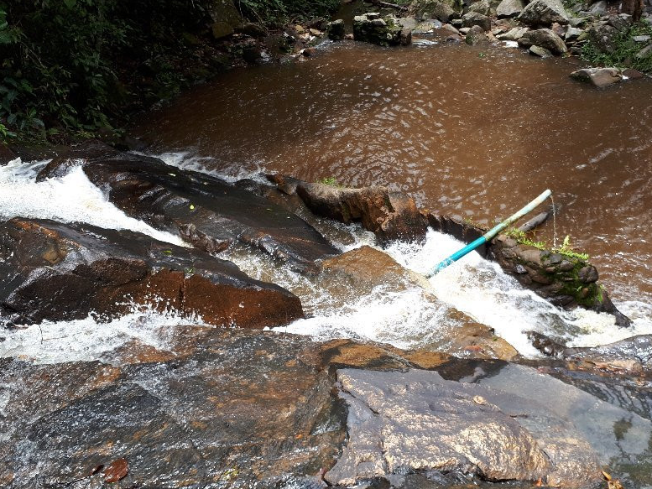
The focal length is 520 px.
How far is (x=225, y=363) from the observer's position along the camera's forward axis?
3027 mm

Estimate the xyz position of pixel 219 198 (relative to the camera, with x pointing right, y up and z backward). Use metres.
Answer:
(-1.18, 0.51, -5.78)

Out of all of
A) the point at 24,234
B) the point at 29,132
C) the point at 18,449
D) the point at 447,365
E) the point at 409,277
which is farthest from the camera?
the point at 29,132

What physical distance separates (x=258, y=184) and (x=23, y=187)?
262cm

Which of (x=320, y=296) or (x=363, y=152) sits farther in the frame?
(x=363, y=152)

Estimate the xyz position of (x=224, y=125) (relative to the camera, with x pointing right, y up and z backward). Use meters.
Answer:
(-1.69, 1.99, -8.74)

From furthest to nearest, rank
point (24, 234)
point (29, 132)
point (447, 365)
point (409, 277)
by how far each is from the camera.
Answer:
point (29, 132), point (409, 277), point (24, 234), point (447, 365)

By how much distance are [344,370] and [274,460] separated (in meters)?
0.65

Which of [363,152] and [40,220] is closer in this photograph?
[40,220]

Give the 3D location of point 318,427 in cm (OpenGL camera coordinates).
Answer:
(-3, -84, -235)

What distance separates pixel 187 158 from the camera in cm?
786

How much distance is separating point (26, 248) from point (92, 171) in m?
2.10

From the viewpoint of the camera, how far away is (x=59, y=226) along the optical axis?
12.9 feet

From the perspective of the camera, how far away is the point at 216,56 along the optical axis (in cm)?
1144

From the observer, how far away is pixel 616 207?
6.05 meters

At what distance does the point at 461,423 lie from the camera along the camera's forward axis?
2347mm

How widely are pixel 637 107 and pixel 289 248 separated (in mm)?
6712

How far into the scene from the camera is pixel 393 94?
9362 mm

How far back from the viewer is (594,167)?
679 cm

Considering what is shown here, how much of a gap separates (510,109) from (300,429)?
298 inches

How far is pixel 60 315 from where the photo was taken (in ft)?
11.2

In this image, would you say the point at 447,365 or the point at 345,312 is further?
the point at 345,312

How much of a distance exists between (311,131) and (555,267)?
472cm
